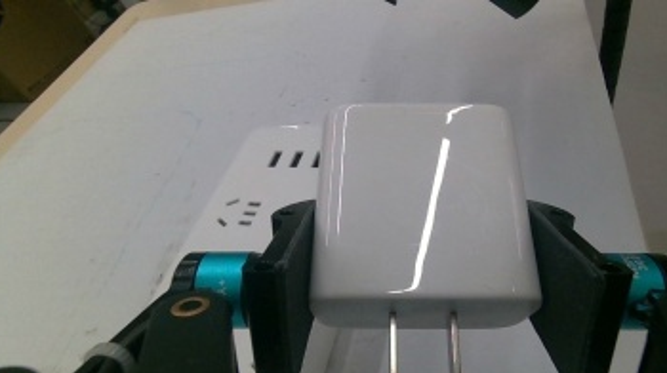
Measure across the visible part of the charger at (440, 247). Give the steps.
Physical size ≈ 4.9 cm
Edge pixels: (313, 247), (532, 247)
Size in the image = 532 − 313 = 219 px
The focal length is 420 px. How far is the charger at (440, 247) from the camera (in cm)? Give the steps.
Distance from the camera = focal length × physical size / size in the image = 420 × 4.9 / 219 = 9.4 cm
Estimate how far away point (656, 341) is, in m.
0.07
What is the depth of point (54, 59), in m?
2.36
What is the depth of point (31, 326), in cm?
24.6
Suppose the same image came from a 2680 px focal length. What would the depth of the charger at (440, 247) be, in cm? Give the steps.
Distance from the camera = focal length × physical size / size in the image = 2680 × 4.9 / 219 = 60.0 cm
